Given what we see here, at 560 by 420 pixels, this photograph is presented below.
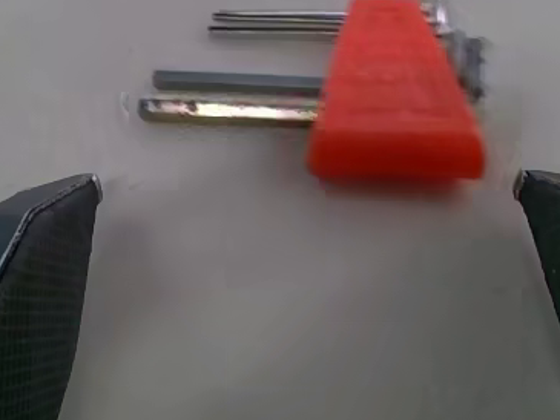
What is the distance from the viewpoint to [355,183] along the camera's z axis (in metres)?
0.114

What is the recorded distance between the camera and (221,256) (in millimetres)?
104

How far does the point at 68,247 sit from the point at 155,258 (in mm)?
20

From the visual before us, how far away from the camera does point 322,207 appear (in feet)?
0.363

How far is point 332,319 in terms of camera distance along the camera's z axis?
0.098 metres

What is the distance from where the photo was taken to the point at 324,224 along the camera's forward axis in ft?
0.357

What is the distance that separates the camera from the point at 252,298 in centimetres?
10.0

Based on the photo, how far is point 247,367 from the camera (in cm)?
9.3

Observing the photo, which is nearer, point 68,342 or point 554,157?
point 68,342

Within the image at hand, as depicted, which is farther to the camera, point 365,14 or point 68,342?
point 365,14

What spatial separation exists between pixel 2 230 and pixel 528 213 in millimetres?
83

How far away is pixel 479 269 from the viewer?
104 mm

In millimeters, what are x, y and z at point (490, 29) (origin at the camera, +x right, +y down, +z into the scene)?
(46, -39, 134)

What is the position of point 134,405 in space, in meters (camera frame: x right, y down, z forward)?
(-0.021, 0.028, 0.089)

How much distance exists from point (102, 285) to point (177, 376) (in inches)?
0.79

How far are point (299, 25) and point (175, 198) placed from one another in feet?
0.176

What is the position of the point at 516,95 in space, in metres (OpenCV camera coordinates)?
(0.047, -0.023, 0.124)

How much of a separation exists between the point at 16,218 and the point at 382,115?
0.212 feet

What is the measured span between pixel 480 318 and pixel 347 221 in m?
0.026

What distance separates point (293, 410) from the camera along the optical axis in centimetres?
9.0
